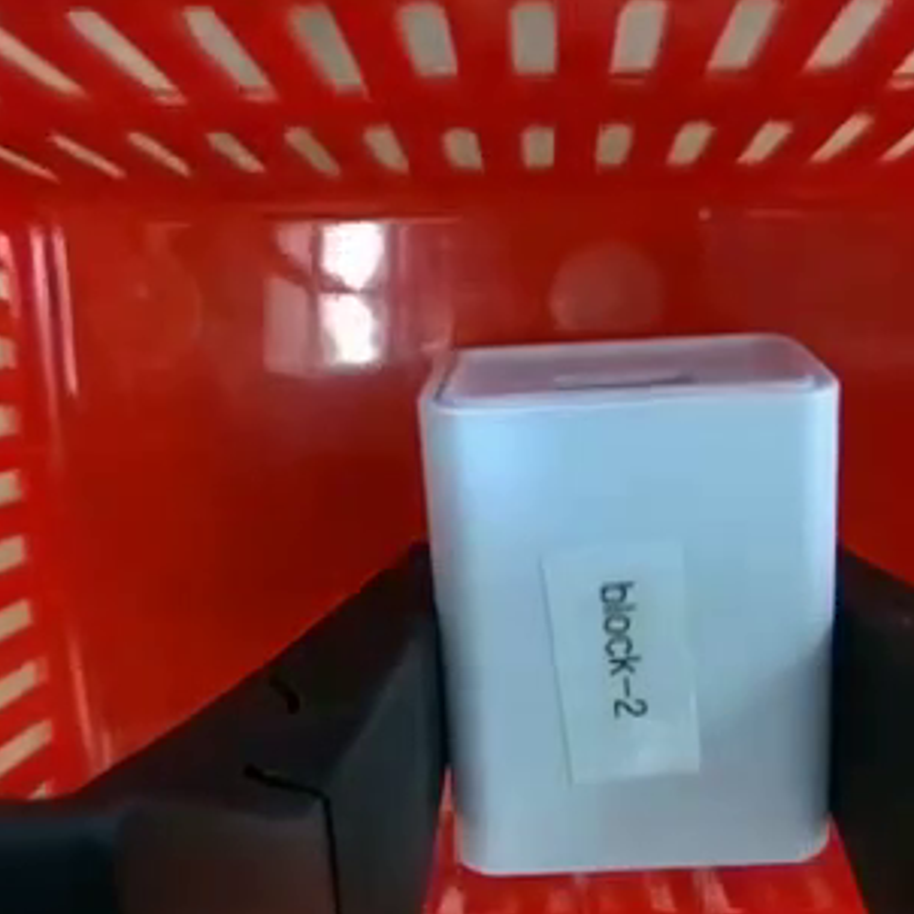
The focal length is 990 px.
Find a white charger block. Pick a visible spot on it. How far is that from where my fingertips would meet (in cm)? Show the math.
Where the fingertips would meet: pixel (643, 594), depth ≈ 10.9 cm
White charger block: pixel (631, 455), depth ≈ 8.3 cm
Forward = object depth − fingertip depth = 8.3 − 10.9 = -2.6 cm
Right of the fingertips ≈ -0.4 cm
Down from the fingertips ≈ -1.6 cm
Distance = √(forward² + right² + down²) = √((-2.6)² + (-0.4)² + (-1.6)²) = 3.1 cm
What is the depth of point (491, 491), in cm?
8.5
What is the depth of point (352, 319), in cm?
11.0
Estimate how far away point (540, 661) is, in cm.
8.9
